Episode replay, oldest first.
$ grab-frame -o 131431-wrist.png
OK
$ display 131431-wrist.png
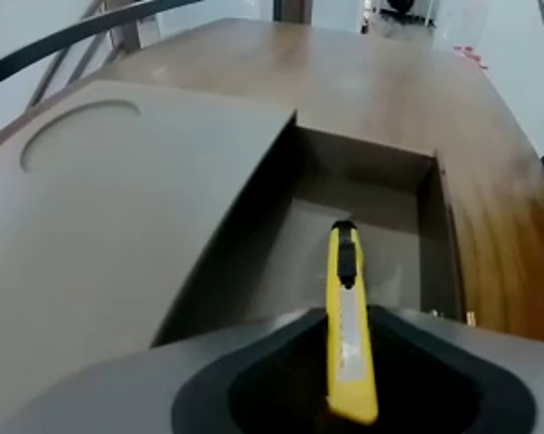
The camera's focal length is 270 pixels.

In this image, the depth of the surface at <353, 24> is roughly 2577 millimeters.
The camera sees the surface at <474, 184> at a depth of 186 millimeters.
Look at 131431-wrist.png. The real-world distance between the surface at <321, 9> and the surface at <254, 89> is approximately 3256 millimeters.
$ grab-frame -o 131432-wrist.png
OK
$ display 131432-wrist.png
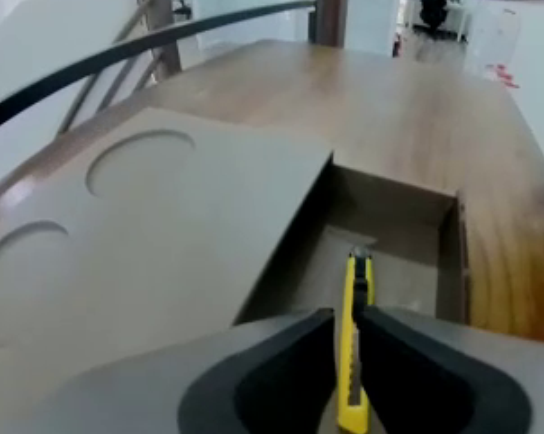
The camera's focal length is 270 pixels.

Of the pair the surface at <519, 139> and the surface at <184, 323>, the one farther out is the surface at <519, 139>.
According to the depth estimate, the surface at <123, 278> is 140 millimeters from the camera.
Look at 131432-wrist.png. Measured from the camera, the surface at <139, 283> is 136 millimeters away.
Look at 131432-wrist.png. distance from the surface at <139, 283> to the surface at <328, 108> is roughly 311 millimeters
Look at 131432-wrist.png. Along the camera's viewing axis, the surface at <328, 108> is 346 millimeters out.
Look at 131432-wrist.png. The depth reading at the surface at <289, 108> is 351 millimeters.
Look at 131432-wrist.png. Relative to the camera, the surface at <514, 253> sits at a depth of 165 millimeters.
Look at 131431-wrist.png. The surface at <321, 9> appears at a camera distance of 2605 millimeters.
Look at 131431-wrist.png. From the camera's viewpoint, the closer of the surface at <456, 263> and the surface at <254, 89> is the surface at <456, 263>.
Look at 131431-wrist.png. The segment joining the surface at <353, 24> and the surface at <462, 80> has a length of 3066 millimeters.
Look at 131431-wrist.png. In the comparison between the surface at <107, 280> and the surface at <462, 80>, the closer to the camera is the surface at <107, 280>.
